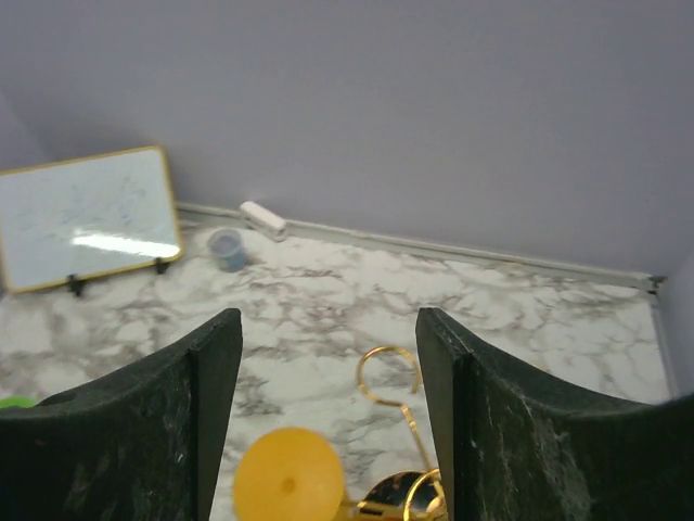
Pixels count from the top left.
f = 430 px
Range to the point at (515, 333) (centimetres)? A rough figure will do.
approx. 69 cm
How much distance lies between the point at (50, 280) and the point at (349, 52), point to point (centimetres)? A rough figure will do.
approx. 62 cm
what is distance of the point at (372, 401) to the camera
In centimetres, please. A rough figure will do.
approx. 63 cm
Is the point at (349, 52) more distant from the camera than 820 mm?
no
